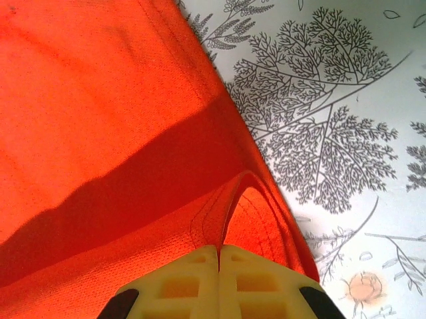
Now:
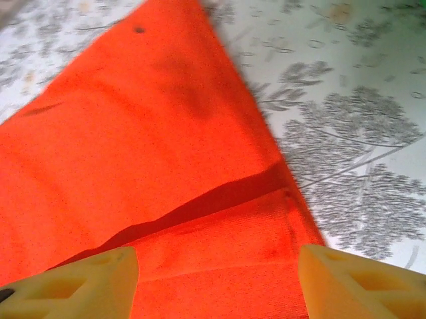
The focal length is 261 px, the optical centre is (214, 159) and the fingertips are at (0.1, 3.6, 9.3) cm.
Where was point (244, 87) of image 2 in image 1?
[186, 21]
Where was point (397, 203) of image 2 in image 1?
[360, 151]
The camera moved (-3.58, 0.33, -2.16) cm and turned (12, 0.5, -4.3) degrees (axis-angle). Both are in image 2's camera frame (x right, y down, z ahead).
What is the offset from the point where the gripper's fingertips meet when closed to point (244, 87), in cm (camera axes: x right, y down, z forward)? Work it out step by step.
Match in image 1: (186, 21)
Lens distortion: small
With the camera's turn undone = (186, 21) rotated by (-12, -0.5, 4.3) degrees = (194, 83)
Disparity in x = 194 - 244 = -50 px
Pixels from centre = 194 - 214 = -20 px
Depth = (focal length * move right - pixels from centre * move ahead) / disparity = (261 * (-3.58) - (-20) * (-2.16)) / (-50) = (-934.38 - 43.2) / (-50) = -977.58 / (-50) = 19.6 cm
Right of the camera = (x - centre x) * depth / focal length = (244 - 214) * 19.6 / 261 = 2.3 cm
Down from the camera = (y - centre y) * depth / focal length = (87 - 159) * 19.6 / 261 = -5.4 cm
From the fingertips = (right, down, depth) - fingertips = (2.3, -5.4, 19.6) - (0.1, 3.6, 9.3) = (2.2, -9.0, 10.3) cm
Would closing now pinch that exact spot? no
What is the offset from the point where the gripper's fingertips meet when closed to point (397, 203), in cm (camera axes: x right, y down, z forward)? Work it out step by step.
Match in image 1: (360, 151)
Lens distortion: small
With the camera's turn undone = (360, 151) rotated by (-12, -0.5, 4.3) degrees = (358, 217)
Disparity in x = 358 - 397 = -39 px
Pixels from centre = 358 - 214 = 144 px
Depth = (focal length * move right - pixels from centre * move ahead) / disparity = (261 * (-3.58) - 144 * (-2.16)) / (-39) = (-934.38 - (-311.04)) / (-39) = -623.34 / (-39) = 16.0 cm
Right of the camera ~ 11.4 cm
Down from the camera ~ 2.8 cm
From the fingertips = (right, down, depth) - fingertips = (11.4, 2.8, 16.0) - (0.1, 3.6, 9.3) = (11.3, -0.8, 6.7) cm
Would closing now pinch that exact spot? no
